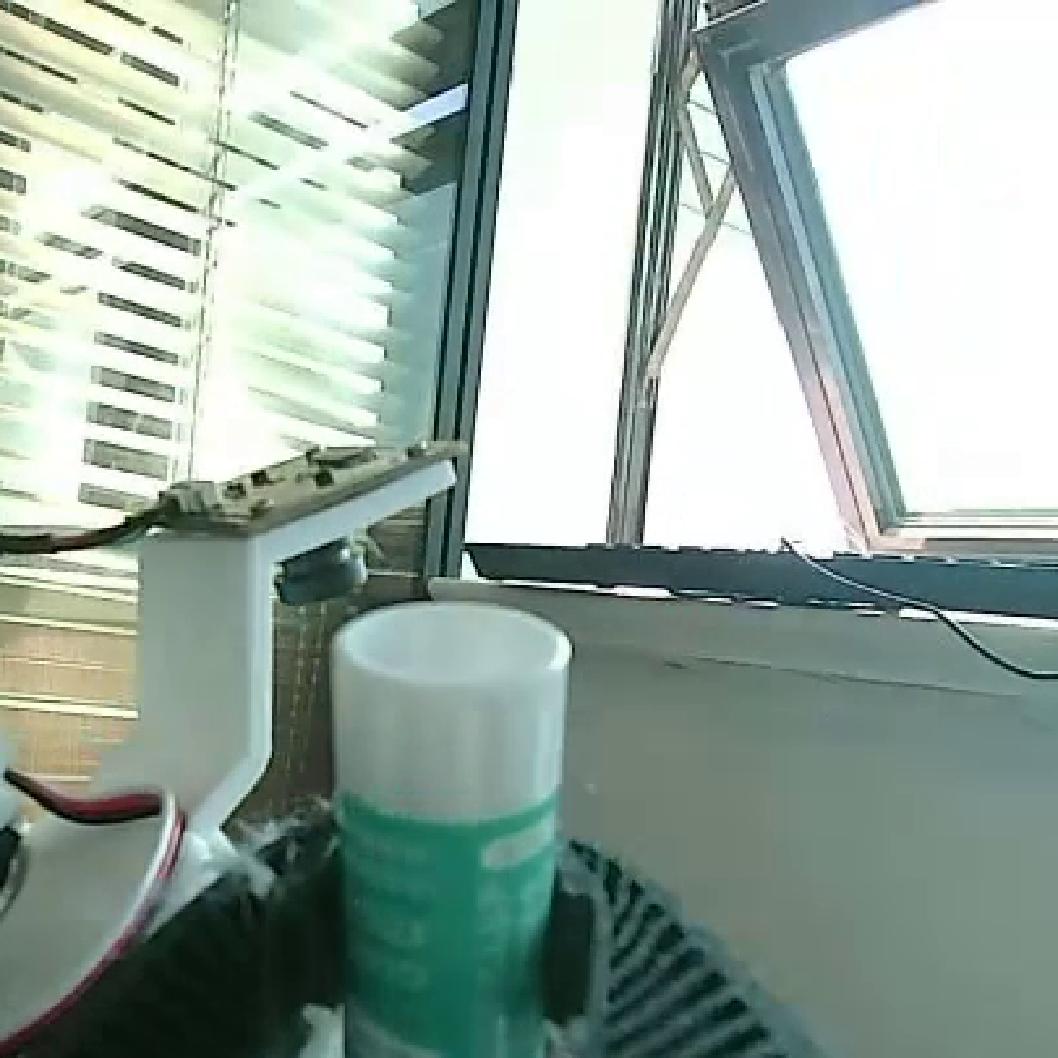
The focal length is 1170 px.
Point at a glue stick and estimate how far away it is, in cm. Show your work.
Pixel: (448, 865)
Opposite edges: (346, 925), (544, 933)
Size in pixels = √((544 − 346)² + (933 − 925)²) = 198 px
Physical size ≈ 1.9 cm
Distance from the camera = focal length × physical size / size in pixels = 1170 × 1.9 / 198 = 11.2 cm
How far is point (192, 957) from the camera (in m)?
0.099
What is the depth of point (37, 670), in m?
0.690
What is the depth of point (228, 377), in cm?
74.6
